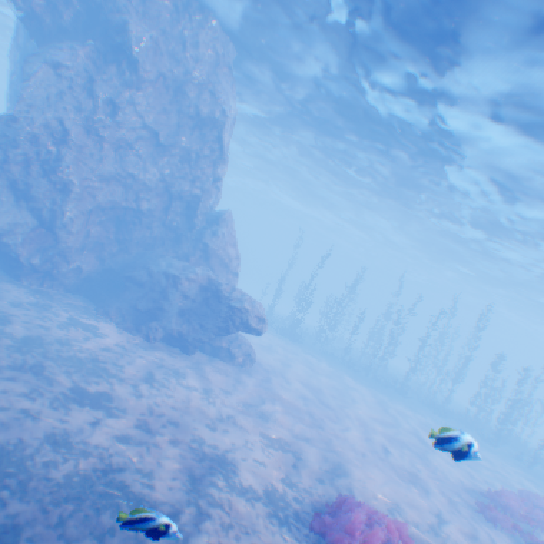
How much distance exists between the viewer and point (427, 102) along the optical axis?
723 inches

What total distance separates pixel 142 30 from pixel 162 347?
38.1 feet

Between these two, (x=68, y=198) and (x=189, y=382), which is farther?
(x=68, y=198)

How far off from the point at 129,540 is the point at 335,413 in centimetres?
1352

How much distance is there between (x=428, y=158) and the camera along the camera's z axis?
23.7 metres

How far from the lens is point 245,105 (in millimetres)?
29643

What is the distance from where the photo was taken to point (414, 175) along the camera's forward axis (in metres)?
27.2

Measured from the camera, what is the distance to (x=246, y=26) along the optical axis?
19.5m

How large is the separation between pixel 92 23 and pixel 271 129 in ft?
49.9

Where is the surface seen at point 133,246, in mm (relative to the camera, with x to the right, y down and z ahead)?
(-5961, -972, 19933)

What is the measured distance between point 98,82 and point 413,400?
27.9 m

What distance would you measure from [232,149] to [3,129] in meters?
30.4

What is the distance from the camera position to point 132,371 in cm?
1315

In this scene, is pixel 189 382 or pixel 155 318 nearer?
pixel 189 382

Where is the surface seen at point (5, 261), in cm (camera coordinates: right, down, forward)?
(-978, -30, 1690)

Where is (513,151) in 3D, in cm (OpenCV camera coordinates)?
(961, -471, 1878)

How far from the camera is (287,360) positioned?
2566 centimetres

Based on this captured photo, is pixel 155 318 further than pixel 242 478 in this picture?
Yes

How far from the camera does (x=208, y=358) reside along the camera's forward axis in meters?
18.3

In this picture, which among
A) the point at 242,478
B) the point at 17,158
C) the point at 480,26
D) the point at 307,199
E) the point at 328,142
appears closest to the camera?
the point at 242,478

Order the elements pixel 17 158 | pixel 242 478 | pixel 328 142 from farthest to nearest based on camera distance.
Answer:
pixel 328 142, pixel 17 158, pixel 242 478

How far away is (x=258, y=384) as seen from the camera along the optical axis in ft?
58.8

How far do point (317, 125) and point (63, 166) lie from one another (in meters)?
15.0
